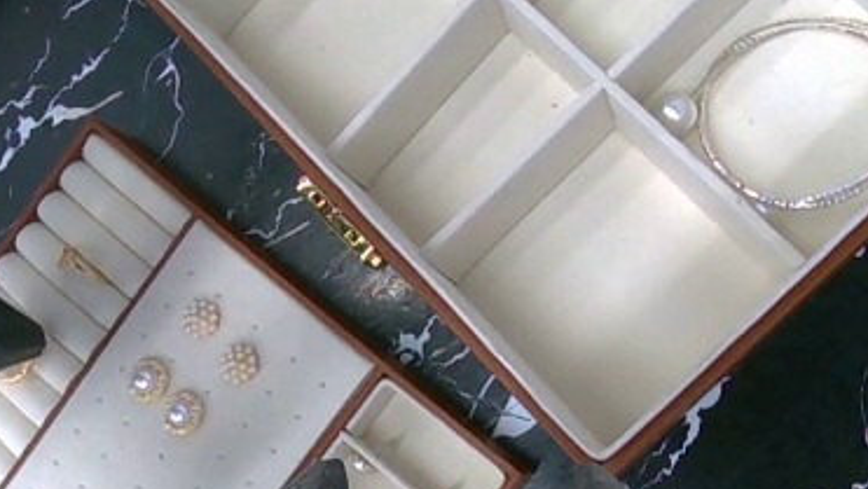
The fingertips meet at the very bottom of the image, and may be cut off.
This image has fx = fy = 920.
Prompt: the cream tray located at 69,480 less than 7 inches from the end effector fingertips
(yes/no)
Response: No.

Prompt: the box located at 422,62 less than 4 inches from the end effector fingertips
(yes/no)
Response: No.

